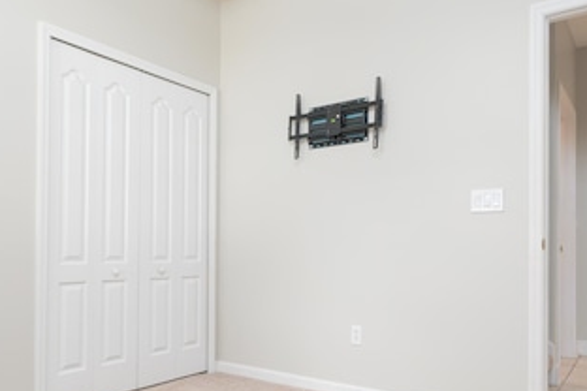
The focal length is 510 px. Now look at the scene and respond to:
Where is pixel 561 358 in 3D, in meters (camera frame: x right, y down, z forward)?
(2.34, 1.43, 4.23)

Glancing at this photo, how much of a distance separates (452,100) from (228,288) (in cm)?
199

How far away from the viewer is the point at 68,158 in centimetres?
288

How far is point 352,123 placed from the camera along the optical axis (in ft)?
10.3

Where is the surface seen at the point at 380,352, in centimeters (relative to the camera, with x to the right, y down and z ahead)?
(52, 93, 288)

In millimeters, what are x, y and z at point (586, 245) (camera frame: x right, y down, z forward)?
(2648, 466, 4480)

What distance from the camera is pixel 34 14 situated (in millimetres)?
2825

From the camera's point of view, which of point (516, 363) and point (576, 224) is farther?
point (576, 224)

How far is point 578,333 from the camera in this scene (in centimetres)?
437

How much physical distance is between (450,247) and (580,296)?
252 cm

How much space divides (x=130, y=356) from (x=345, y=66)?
88.4 inches

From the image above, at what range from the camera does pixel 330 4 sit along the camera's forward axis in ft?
11.0

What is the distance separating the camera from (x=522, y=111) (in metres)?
2.54

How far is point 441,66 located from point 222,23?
1830 millimetres

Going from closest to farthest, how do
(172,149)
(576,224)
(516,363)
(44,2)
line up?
1. (516,363)
2. (44,2)
3. (172,149)
4. (576,224)

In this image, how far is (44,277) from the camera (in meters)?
2.69

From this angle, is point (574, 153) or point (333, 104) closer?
point (333, 104)

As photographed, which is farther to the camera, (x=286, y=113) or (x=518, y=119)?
(x=286, y=113)

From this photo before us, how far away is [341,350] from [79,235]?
168 cm

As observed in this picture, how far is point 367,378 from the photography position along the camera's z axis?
2.91m

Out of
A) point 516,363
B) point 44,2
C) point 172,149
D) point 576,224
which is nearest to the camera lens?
point 516,363

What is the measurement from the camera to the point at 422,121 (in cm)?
288

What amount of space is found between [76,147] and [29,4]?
29.8 inches
